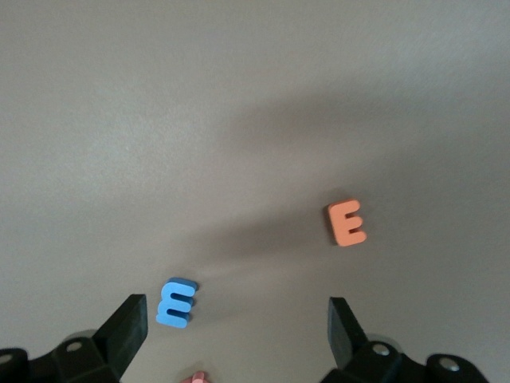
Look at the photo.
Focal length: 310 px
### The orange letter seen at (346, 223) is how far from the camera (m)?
0.22 metres

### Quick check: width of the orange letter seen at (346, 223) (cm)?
2 centimetres

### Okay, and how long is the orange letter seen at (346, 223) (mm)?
32 millimetres

